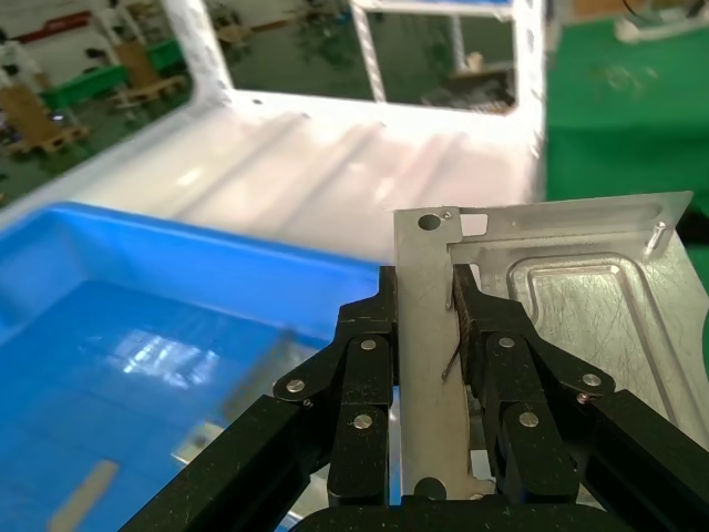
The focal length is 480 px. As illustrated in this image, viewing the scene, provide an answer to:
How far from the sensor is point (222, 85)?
858mm

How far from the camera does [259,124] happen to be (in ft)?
2.62

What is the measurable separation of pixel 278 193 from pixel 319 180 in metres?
0.06

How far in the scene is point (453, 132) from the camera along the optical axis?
664 millimetres

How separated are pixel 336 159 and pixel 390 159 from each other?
0.252 feet

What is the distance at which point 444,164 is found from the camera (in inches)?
23.46

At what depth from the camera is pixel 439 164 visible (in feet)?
1.96

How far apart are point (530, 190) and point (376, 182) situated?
0.18 metres

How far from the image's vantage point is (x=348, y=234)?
0.51m

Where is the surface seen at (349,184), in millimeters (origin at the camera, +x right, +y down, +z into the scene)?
(-5, -101, 603)

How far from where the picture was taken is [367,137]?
70.5 cm

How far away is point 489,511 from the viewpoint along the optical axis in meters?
0.07

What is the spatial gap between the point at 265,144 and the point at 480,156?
1.075 feet

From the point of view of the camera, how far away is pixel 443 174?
0.58 metres

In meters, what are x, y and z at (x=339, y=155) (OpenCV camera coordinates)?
(-0.019, -0.152, 0.670)

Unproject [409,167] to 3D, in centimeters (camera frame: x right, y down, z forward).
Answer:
(7.0, -12.3, 60.5)
